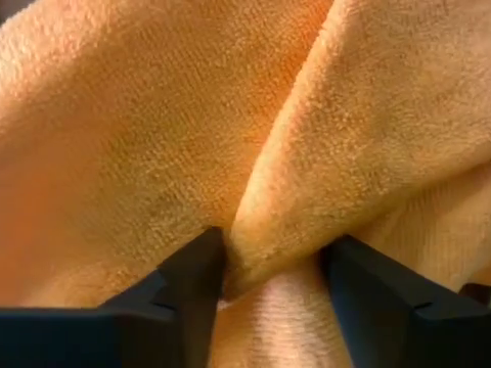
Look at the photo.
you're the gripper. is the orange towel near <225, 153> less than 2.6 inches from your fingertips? Yes.
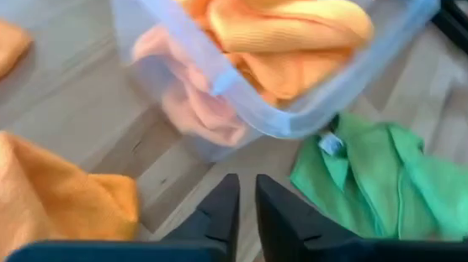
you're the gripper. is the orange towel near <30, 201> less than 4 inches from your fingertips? No.
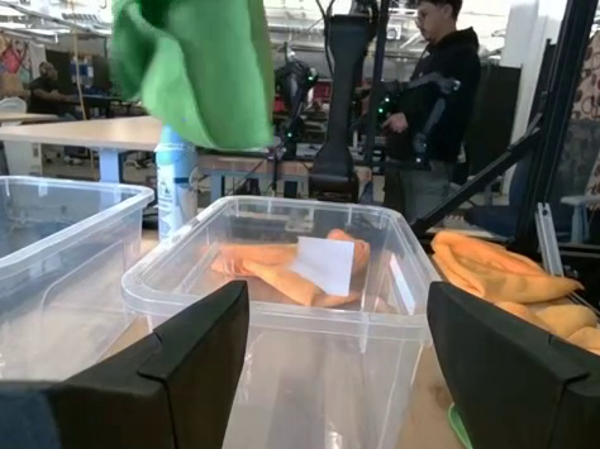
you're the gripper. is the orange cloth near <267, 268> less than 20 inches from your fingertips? Yes.
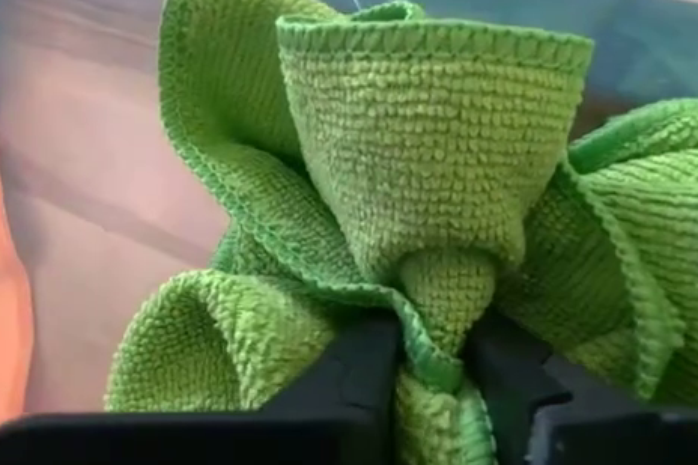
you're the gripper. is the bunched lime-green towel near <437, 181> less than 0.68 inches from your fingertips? No.
